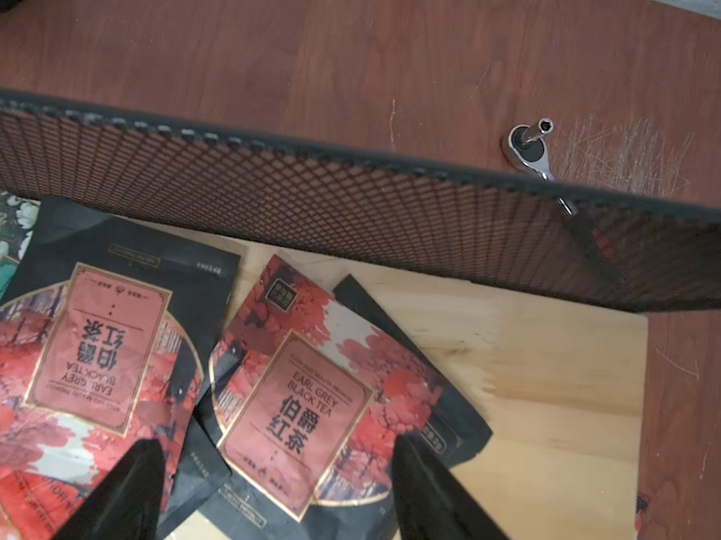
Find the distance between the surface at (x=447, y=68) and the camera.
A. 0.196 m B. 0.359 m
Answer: B
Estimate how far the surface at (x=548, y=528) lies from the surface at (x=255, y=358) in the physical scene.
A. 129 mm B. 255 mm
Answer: A
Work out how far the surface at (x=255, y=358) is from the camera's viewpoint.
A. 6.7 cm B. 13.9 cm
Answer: B
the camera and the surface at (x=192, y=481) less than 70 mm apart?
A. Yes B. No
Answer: B
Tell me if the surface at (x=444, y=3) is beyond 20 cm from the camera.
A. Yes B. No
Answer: A
